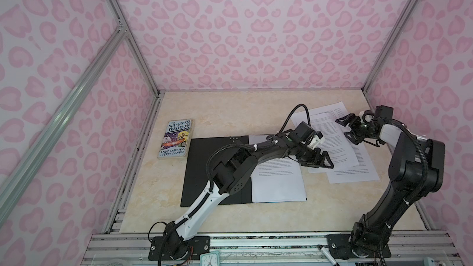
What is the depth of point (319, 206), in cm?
84.6
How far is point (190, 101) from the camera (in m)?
1.199
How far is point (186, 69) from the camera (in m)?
1.166
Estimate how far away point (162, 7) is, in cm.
92.0
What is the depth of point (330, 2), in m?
0.908
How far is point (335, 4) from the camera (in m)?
0.919
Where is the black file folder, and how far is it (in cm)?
(199, 146), 103.7 cm
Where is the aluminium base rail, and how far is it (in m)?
(116, 247), 0.763 m
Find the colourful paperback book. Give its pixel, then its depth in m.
(175, 144), 0.987 m
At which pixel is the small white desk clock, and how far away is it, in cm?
(209, 263), 69.8 cm
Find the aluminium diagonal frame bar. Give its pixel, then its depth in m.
(47, 136), 0.578 m
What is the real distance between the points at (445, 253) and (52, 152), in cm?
128.1
